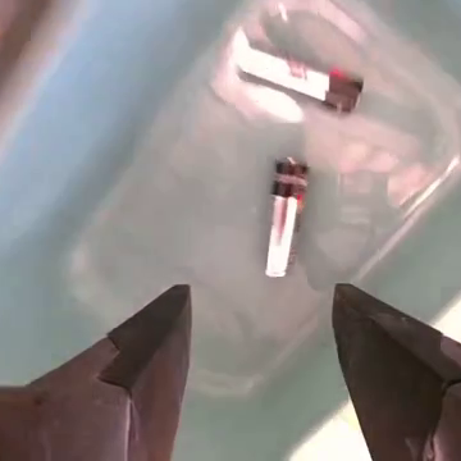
> How big is the gap between the gripper tips and the silvery battery at (283, 219) (mm)? Roughly is fine.
About 80 millimetres straight-line.
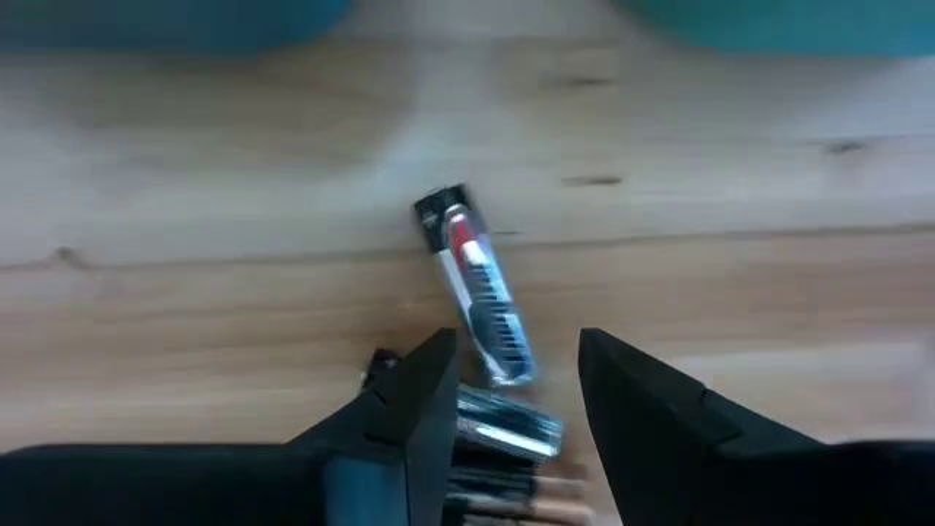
> How big is the gap between the gripper tips and the silvery battery at (481, 288) (mm)? Roughly is fine.
About 17 millimetres straight-line.
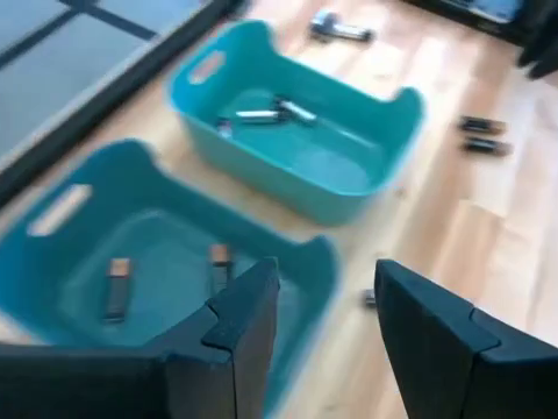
> How big is the gap between the gripper tips and the bins at (158, 262) (mm)? Roughly is fine.
About 238 millimetres straight-line.
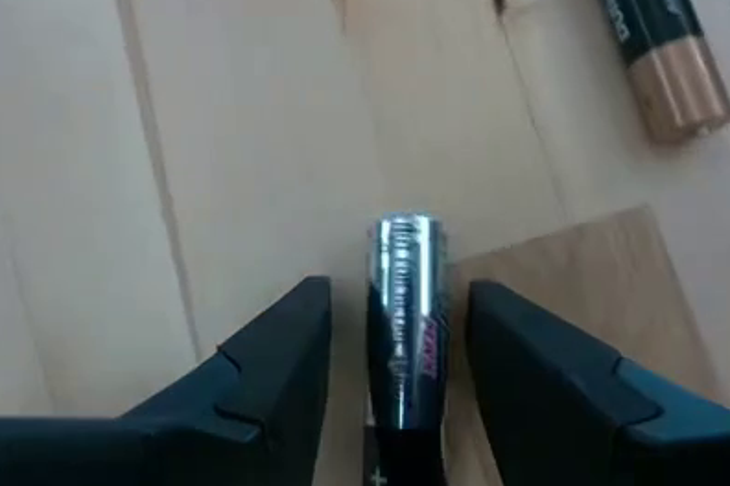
> How big is the gap between the gripper tips and the silvery battery at (410, 337) (mm)? Roughly is fine.
About 32 millimetres straight-line.
